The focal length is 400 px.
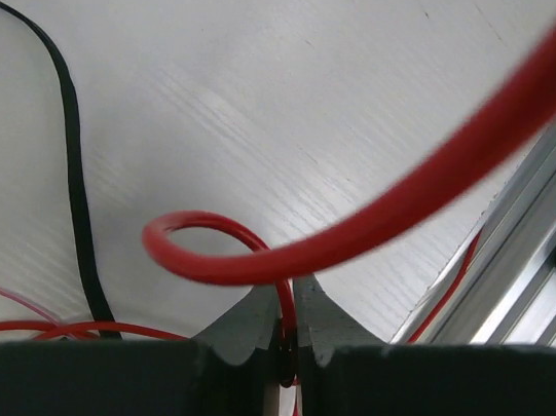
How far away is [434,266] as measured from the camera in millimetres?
199

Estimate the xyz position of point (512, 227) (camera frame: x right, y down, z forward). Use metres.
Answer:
(0.129, 0.011, 0.215)

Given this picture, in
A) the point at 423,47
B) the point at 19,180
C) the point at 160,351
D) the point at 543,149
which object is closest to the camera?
the point at 160,351

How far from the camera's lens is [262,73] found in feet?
0.545

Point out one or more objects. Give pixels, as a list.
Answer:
- thin red wire (204,270)
- black cable (74,177)

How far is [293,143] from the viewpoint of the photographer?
17.3 centimetres

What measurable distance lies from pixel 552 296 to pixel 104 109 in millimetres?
246

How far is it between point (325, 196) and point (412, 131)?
0.169ft

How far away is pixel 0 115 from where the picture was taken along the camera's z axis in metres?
0.146

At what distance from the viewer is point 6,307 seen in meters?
0.154

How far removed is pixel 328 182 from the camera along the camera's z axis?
0.586ft

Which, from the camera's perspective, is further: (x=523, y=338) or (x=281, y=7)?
(x=523, y=338)

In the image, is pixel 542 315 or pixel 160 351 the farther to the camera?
pixel 542 315

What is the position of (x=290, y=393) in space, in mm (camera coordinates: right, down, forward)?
(6, 87, 184)

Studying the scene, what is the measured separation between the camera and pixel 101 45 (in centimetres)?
15.1

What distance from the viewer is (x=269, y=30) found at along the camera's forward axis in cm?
16.5

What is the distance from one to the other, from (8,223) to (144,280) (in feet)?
0.174

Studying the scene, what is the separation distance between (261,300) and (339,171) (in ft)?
0.304
